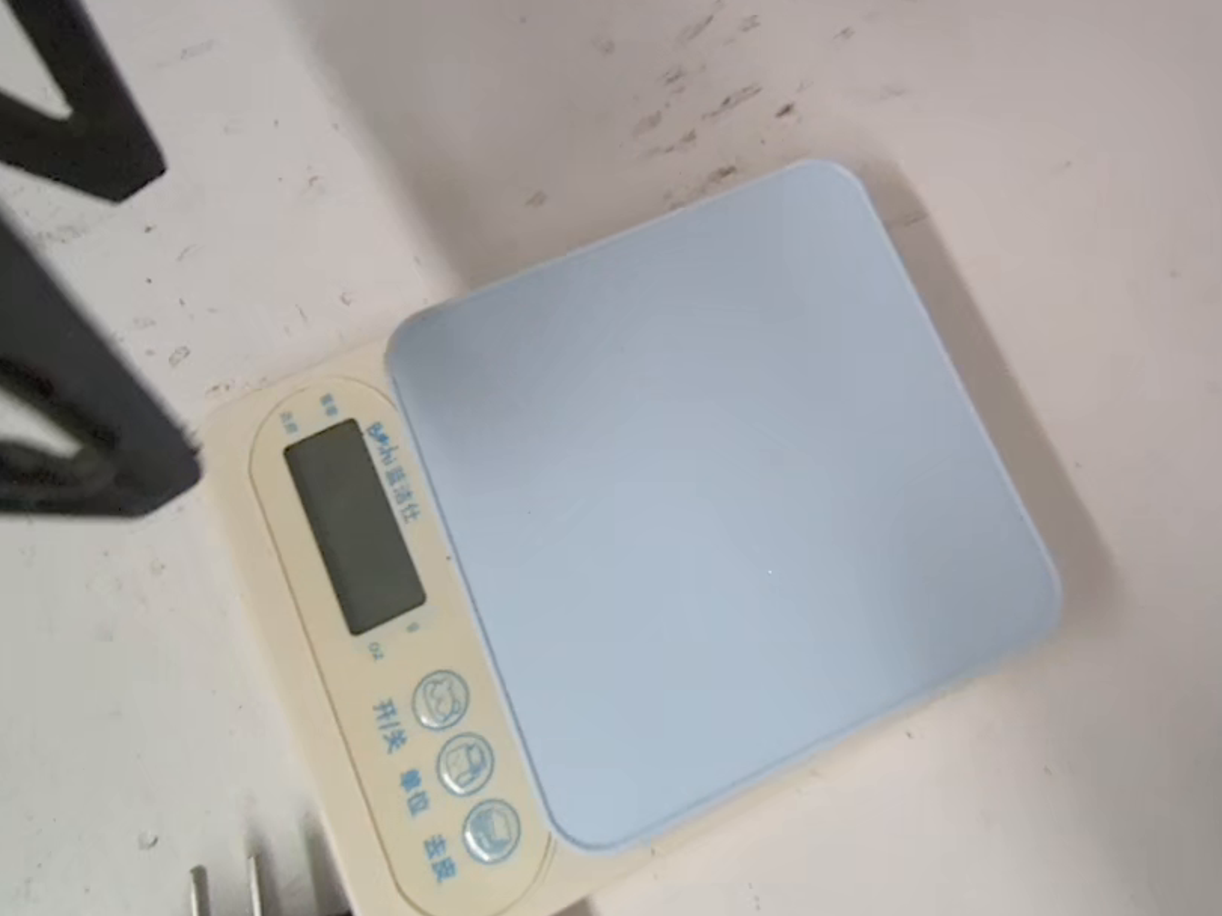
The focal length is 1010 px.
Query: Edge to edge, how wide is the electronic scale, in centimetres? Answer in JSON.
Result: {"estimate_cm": 17.1}
